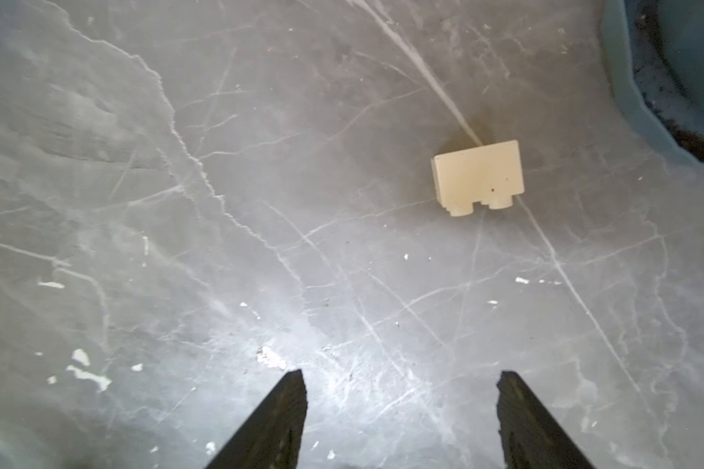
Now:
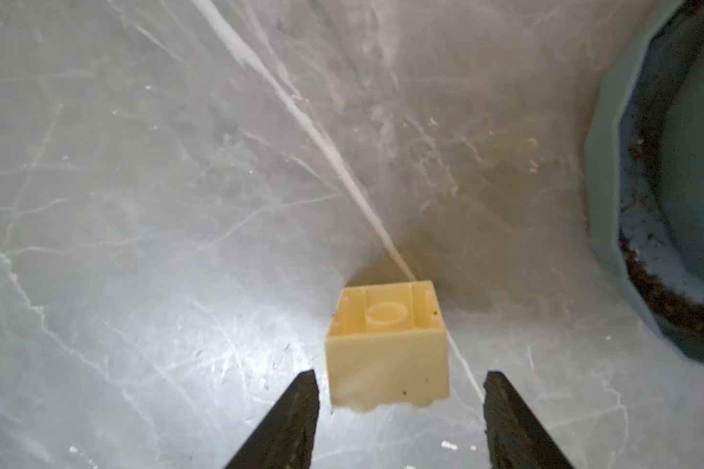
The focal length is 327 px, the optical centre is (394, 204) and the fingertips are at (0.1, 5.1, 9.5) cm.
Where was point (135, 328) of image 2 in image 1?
[285, 204]
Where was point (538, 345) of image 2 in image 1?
[584, 190]
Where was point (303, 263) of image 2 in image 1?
[400, 142]
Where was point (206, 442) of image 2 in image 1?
[337, 291]
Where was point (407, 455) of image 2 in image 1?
[489, 291]
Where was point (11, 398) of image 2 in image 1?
[201, 267]
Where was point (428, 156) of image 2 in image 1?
[485, 52]
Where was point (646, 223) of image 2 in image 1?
[657, 79]
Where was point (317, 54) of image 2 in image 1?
out of view
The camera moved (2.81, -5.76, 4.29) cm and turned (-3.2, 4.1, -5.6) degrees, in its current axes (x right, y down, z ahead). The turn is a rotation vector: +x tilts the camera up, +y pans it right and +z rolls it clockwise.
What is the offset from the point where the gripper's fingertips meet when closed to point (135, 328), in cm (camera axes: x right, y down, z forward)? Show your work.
In image 1: (285, 204)
Lens distortion: small
Without the rotation = (285, 204) rotated by (3.2, -4.1, 5.6) degrees = (259, 173)
Shift in y = 173 - 328 = -155 px
Pixels from centre = 173 - 204 = -31 px
Depth = (focal length × move down - pixels from centre × move ahead) / shift = (327 × (-5.76) - (-31) × 4.29) / (-155) = (-1883.52 - (-132.99)) / (-155) = -1750.53 / (-155) = 11.3 cm
Right of the camera ≈ -9.0 cm
Down from the camera ≈ 4.0 cm
From the fingertips = (right, down, depth) - fingertips = (-9.0, 4.0, 11.3) - (0.1, 5.1, 9.5) = (-9.1, -1.1, 1.8) cm
Would the fingertips close on that exact spot? no
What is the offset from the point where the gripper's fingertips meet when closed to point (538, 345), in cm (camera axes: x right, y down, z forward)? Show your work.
In image 1: (584, 190)
Lens distortion: small
Without the rotation = (584, 190) rotated by (3.2, -4.1, 5.6) degrees = (556, 189)
Shift in y = 189 - 345 = -156 px
Pixels from centre = 189 - 204 = -15 px
Depth = (focal length × move down - pixels from centre × move ahead) / shift = (327 × (-5.76) - (-15) × 4.29) / (-156) = (-1883.52 - (-64.35)) / (-156) = -1819.17 / (-156) = 11.7 cm
Right of the camera ≈ 5.2 cm
Down from the camera ≈ 4.7 cm
From the fingertips = (right, down, depth) - fingertips = (5.2, 4.7, 11.7) - (0.1, 5.1, 9.5) = (5.1, -0.4, 2.2) cm
Would the fingertips close on that exact spot? no
